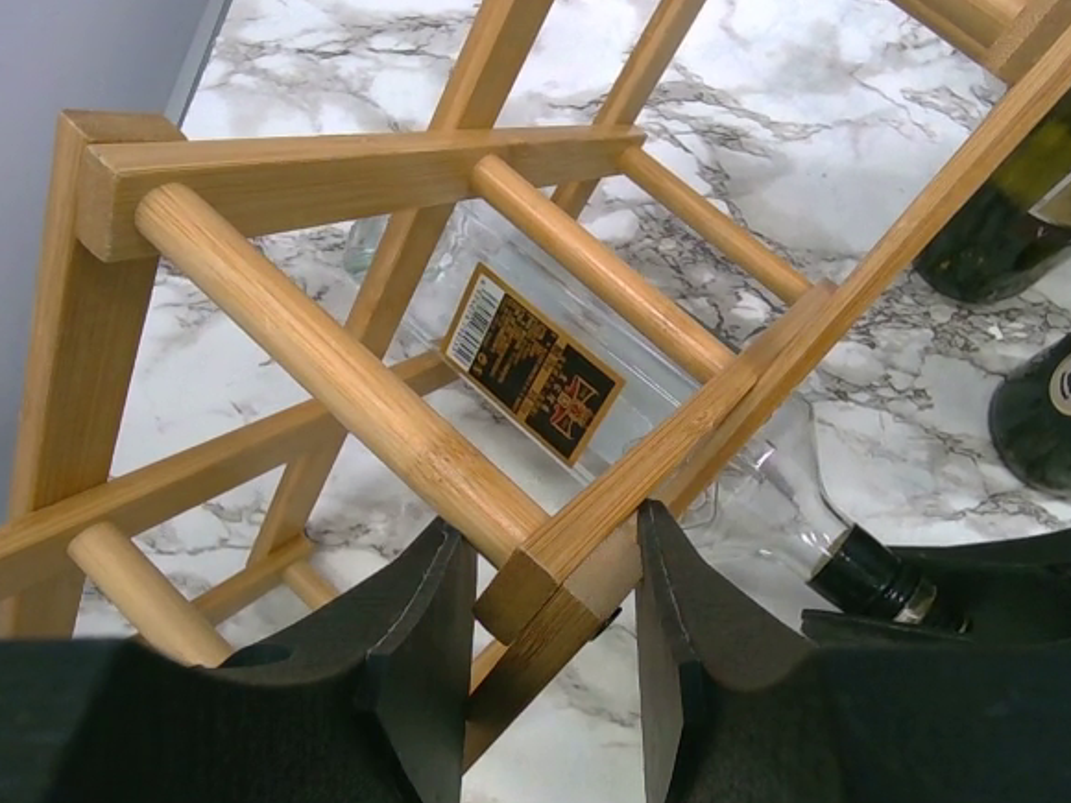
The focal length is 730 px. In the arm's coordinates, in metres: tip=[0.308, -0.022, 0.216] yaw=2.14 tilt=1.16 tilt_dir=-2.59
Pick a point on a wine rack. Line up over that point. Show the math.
Wine rack: pixel (144, 194)
Spot straight below the gripper: (558, 517)
Offset right in the picture ≈ -0.075 m
Offset up in the picture ≈ 0.053 m
Picture right, in the arm's axes = (cos(yaw), sin(yaw)) = (cos(2.14), sin(2.14)) = (-0.539, 0.842)
Picture up, in the arm's axes = (-sin(yaw), cos(yaw)) = (-0.842, -0.539)
Move = offset right · picture right + offset up · picture up = -0.075 · (-0.539, 0.842) + 0.053 · (-0.842, -0.539) = (-0.004, -0.092) m
New position = tip + move = (0.308, -0.022) + (-0.004, -0.092) = (0.304, -0.114) m
Length of the move = √((-0.004)² + (-0.092)²) = 0.092 m
Lined up before the move (within 0.02 m)? 0.092 ≥ 0.02, so no
